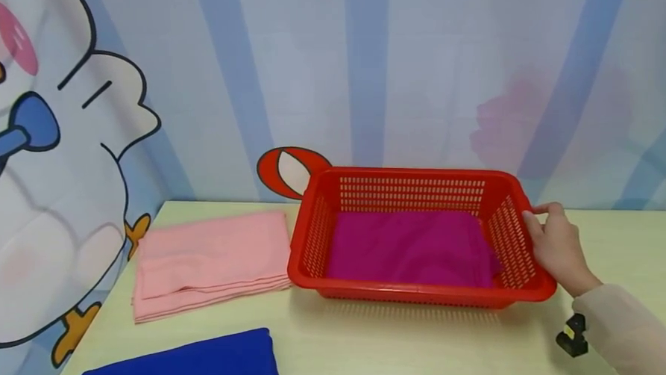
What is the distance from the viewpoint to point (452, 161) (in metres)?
0.66

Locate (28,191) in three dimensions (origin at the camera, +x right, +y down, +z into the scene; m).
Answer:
(-0.359, 0.006, 0.461)

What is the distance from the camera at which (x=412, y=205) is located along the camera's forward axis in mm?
686

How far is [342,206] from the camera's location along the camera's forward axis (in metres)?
0.69

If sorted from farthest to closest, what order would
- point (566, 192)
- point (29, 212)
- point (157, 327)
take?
1. point (566, 192)
2. point (157, 327)
3. point (29, 212)

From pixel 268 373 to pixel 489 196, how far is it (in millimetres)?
464

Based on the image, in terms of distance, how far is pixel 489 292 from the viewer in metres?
0.49

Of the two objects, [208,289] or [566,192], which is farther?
[566,192]

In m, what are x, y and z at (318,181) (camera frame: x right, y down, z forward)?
(-0.024, -0.011, 0.650)

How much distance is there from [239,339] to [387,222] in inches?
11.83

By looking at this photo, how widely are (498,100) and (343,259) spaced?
0.35 metres

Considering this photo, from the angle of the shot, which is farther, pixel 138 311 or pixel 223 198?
pixel 223 198

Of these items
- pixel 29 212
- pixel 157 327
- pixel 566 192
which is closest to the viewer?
pixel 29 212

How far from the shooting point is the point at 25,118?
43.7cm

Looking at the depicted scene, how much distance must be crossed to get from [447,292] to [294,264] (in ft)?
0.68

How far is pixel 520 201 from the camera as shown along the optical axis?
1.930ft

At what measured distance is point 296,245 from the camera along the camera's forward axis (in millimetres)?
550

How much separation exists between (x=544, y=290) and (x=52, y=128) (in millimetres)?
650

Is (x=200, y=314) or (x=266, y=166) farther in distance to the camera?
(x=266, y=166)

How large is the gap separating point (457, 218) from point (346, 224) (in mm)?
192

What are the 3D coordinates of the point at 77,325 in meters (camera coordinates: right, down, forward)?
(-0.367, 0.219, 0.558)

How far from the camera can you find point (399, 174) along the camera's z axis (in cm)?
68.6

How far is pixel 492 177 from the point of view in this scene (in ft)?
2.13
